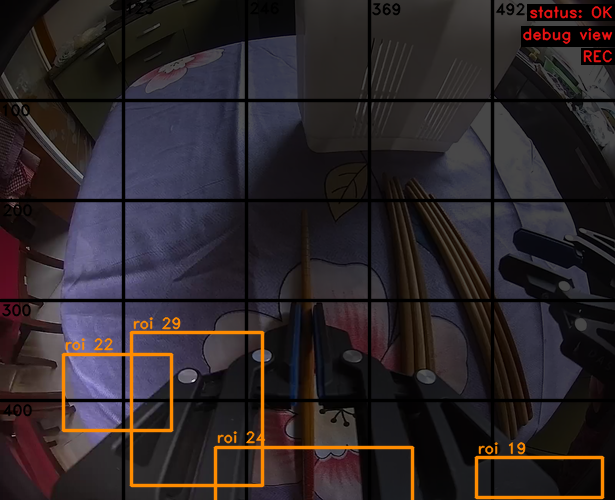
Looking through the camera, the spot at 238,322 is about 13 centimeters away.
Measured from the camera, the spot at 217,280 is 14 centimeters away.
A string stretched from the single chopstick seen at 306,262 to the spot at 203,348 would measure 8 centimeters.
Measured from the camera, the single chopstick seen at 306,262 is 14 centimeters away.
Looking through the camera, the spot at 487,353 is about 12 centimeters away.
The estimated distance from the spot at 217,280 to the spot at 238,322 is 3 centimeters.
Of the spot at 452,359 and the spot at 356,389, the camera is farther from the spot at 452,359.
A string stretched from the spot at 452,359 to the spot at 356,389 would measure 10 centimeters.
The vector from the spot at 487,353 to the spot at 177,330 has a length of 21 centimeters.
